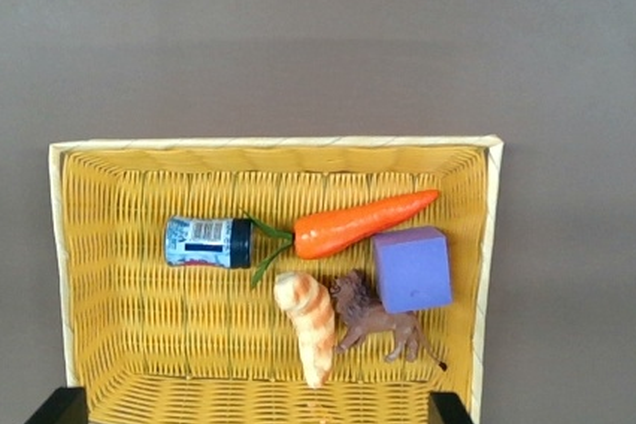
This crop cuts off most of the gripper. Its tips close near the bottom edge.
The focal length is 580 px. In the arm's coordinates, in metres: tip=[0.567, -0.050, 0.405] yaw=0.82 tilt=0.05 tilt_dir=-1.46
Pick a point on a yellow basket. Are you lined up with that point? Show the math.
Yellow basket: pixel (184, 354)
Going straight down, the gripper lands at: (301, 193)
Offset right in the picture ≈ -0.119 m
Offset up in the picture ≈ -0.163 m
Picture right, in the arm's axes = (cos(yaw), sin(yaw)) = (cos(0.82), sin(0.82)) = (0.682, 0.731)
Picture up, in the arm's axes = (-sin(yaw), cos(yaw)) = (-0.731, 0.682)
Move = offset right * picture right + offset up * picture up = -0.119 * (0.682, 0.731) + (-0.163) * (-0.731, 0.682) = (0.038, -0.198) m
Target = tip + move = (0.567, -0.050) + (0.038, -0.198) = (0.605, -0.248) m
Distance to move = sqrt(0.038^2 + (-0.198)^2) = 0.202 m
Lined up (within 0.02 m)? 0.202 >= 0.02, so no
